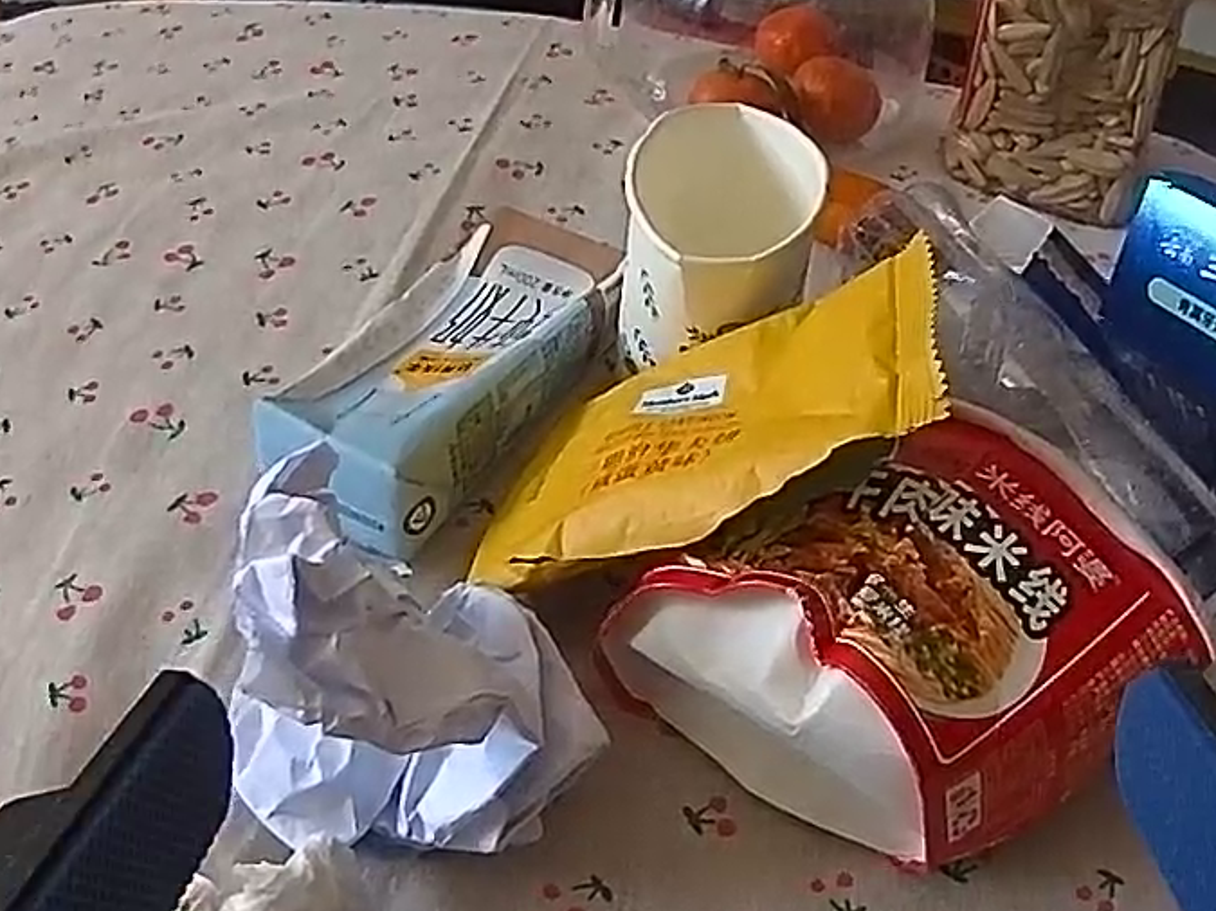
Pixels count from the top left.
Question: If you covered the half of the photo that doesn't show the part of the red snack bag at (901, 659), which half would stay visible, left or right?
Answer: right

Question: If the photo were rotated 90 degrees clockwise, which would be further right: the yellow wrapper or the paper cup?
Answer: the paper cup

